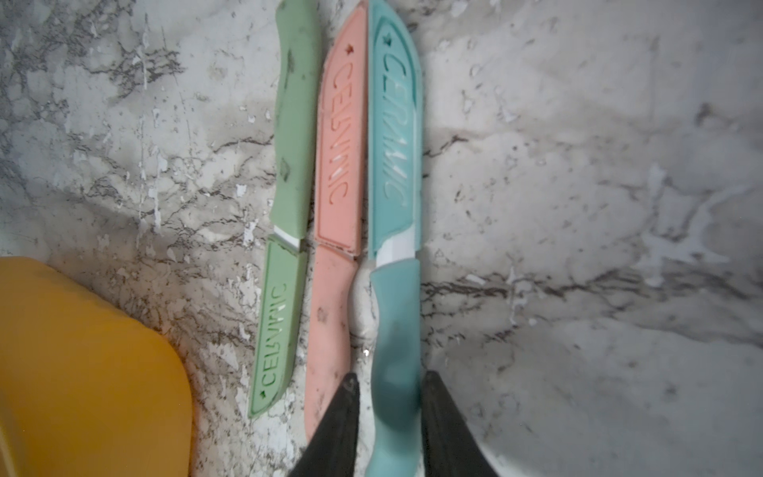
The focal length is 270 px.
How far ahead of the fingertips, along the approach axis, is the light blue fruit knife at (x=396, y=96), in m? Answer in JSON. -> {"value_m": 0.042}
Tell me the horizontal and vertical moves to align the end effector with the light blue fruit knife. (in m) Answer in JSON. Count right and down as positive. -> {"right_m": 0.004, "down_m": -0.087}
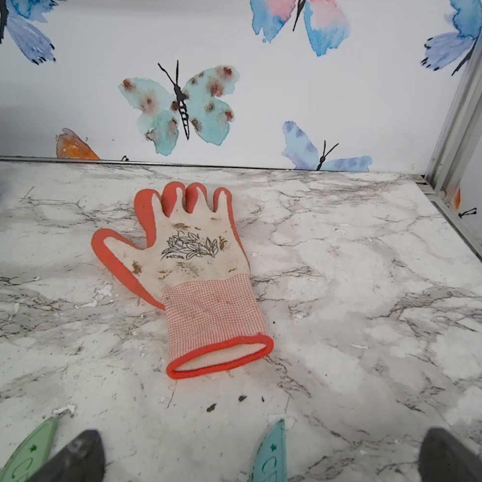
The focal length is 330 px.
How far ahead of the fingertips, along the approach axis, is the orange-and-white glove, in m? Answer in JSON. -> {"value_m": 0.166}
